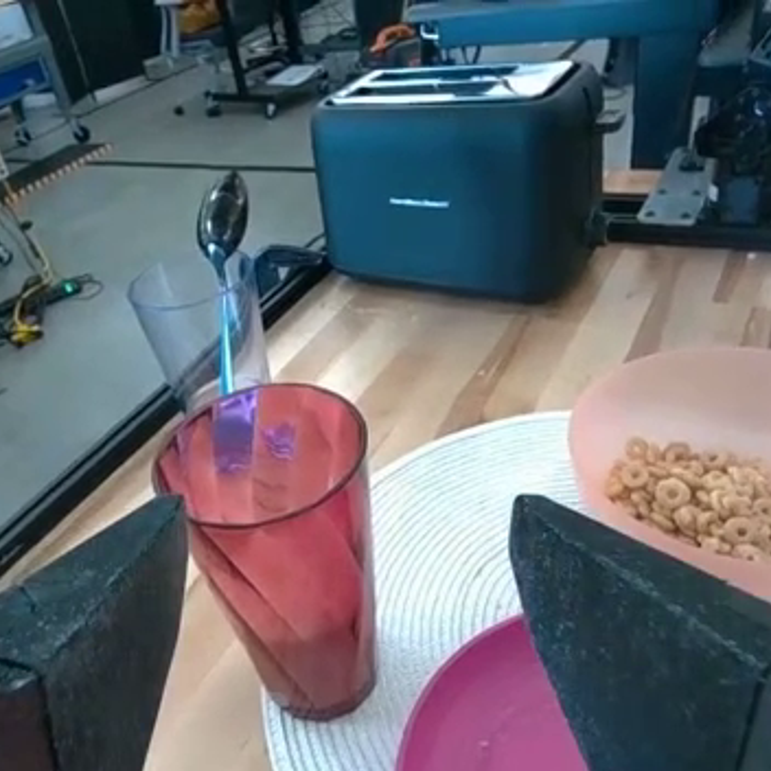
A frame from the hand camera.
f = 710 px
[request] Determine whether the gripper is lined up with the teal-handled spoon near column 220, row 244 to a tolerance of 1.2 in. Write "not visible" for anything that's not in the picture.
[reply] No
